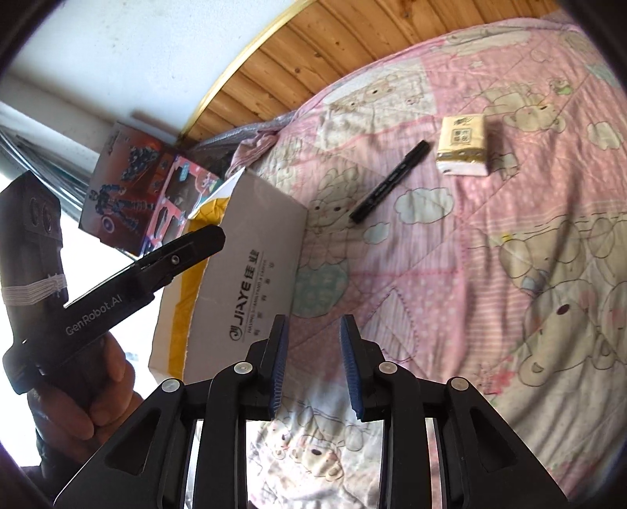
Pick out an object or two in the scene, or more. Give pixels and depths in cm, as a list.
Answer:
- tissue pack (463, 146): 18.3 cm
- black marker pen (389, 181): 25.8 cm

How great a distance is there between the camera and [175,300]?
1.300ft

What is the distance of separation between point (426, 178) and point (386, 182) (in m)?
0.047

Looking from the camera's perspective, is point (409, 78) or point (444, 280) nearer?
point (444, 280)

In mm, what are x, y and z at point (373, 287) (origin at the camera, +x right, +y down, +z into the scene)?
(63, 28, 236)

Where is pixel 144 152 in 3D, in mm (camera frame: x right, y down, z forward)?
(-596, -383, 653)

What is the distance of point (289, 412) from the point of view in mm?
241

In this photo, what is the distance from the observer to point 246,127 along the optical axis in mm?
630

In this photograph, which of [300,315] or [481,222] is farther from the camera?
[300,315]

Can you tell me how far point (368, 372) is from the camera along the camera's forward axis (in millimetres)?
75

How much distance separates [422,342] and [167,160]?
0.907 m

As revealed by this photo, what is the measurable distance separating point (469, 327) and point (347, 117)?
1.313 ft

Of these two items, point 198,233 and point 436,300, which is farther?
point 436,300

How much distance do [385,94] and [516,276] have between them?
14.58 inches

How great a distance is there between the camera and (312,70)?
1.428ft

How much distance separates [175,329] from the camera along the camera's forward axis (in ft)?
1.262

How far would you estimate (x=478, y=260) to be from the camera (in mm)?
167

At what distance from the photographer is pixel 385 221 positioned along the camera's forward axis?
25.4 centimetres
